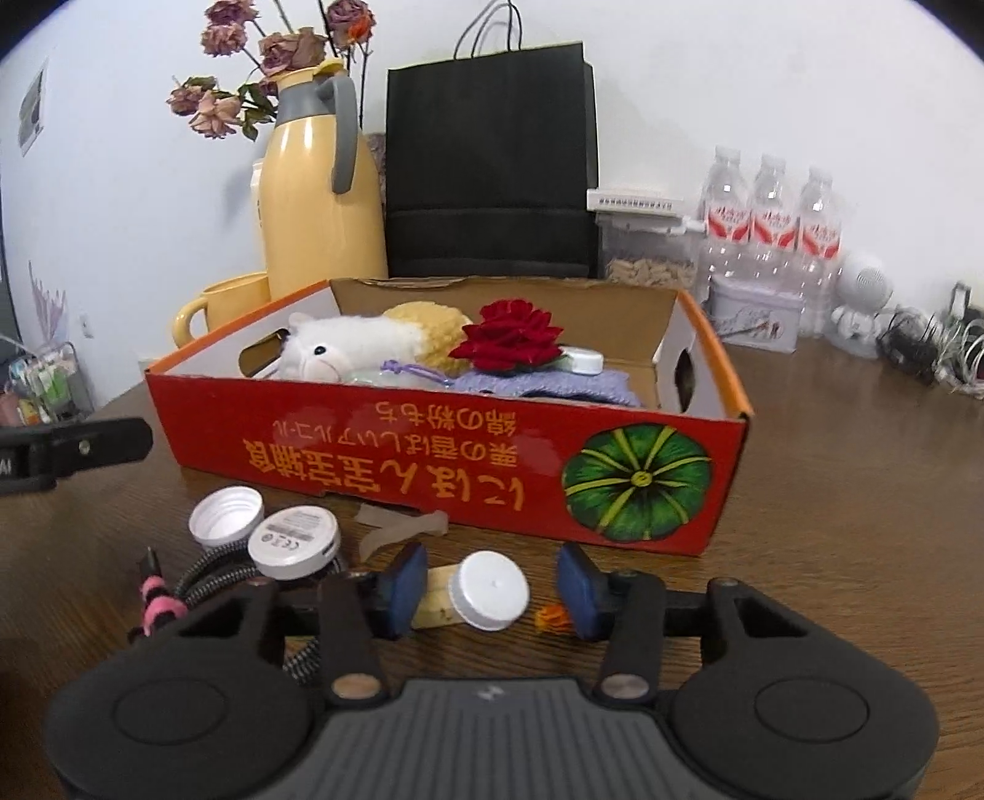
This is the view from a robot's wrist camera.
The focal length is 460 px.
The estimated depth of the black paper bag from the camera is 43.7 cm.
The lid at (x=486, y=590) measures 2.8 cm across.
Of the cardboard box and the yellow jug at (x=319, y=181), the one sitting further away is the yellow jug.
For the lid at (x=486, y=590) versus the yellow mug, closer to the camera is the lid.
